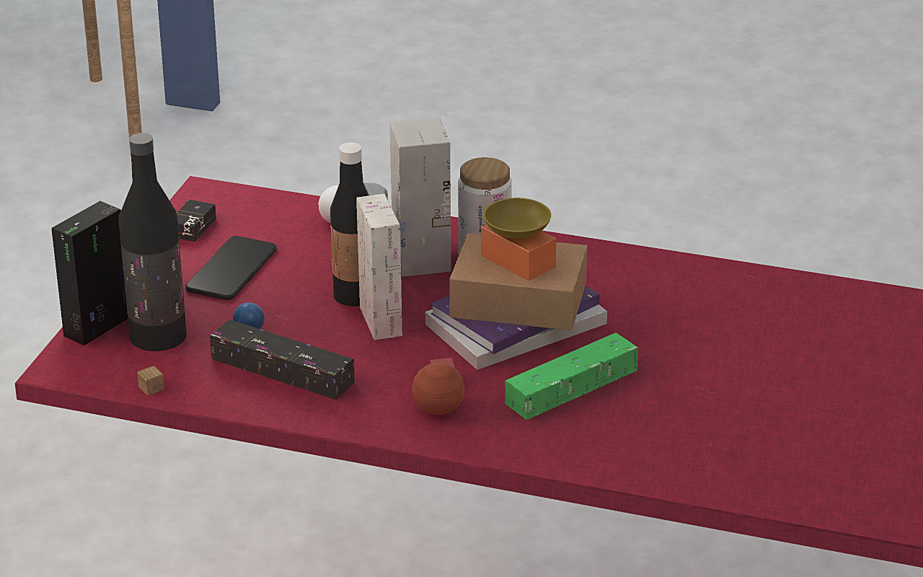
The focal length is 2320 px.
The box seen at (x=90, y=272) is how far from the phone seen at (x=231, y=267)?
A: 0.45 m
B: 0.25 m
B
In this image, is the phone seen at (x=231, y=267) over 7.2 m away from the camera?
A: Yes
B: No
B
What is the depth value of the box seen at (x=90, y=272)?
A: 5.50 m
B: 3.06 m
B
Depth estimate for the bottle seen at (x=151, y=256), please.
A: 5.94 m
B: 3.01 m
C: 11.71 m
B
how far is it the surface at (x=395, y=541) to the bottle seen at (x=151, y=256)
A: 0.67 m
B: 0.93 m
B
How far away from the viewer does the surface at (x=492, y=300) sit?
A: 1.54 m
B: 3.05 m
B
